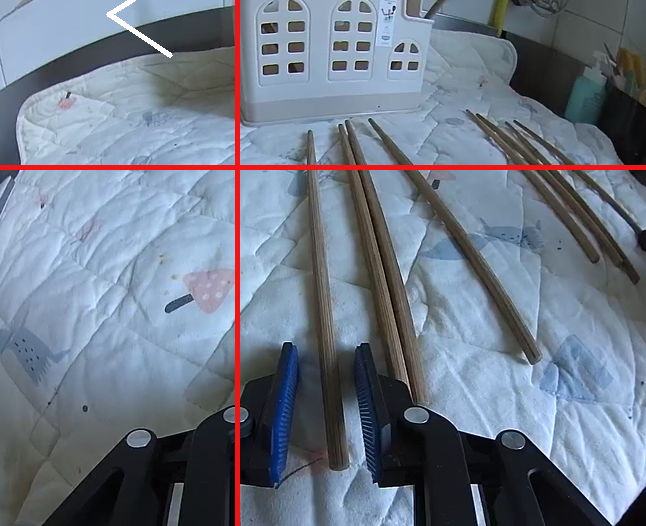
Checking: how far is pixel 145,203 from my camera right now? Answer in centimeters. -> approx. 19.4 cm
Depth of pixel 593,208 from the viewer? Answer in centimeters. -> approx. 21.2 cm
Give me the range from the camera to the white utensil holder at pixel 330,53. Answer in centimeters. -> approx. 24.3 cm
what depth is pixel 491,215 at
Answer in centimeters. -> approx. 19.3 cm
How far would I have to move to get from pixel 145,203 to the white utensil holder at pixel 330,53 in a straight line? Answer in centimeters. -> approx. 19.8 cm
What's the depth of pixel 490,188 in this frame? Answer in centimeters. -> approx. 21.6 cm
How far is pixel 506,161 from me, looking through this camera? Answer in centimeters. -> approx. 24.8 cm
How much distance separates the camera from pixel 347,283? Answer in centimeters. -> approx. 15.3 cm
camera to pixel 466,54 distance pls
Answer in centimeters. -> approx. 41.0 cm
